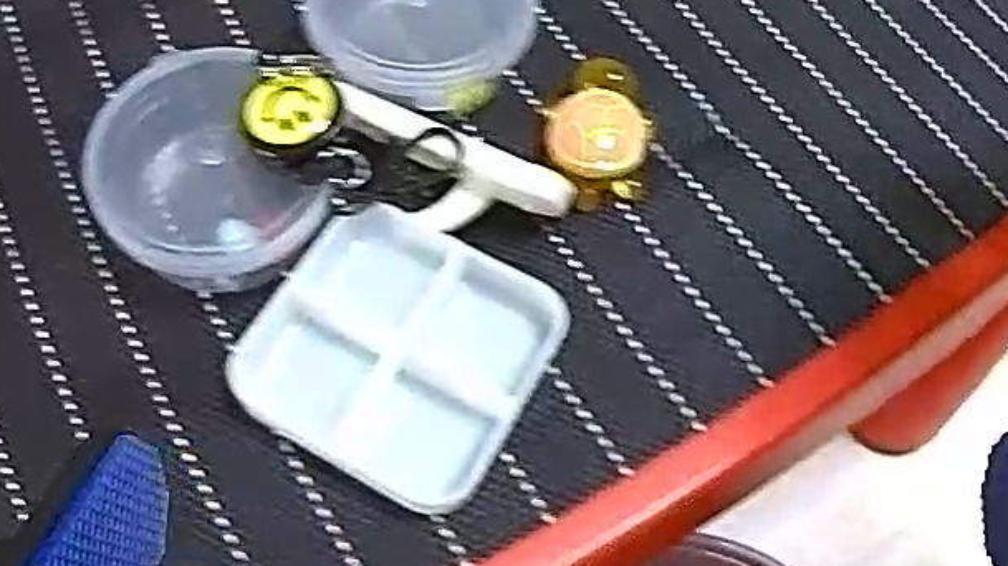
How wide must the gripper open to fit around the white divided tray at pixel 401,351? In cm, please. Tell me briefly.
The white divided tray at pixel 401,351 measures 5.8 cm across.

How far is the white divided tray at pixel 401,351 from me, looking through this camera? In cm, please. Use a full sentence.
In this image, the depth of the white divided tray at pixel 401,351 is roughly 21.3 cm.

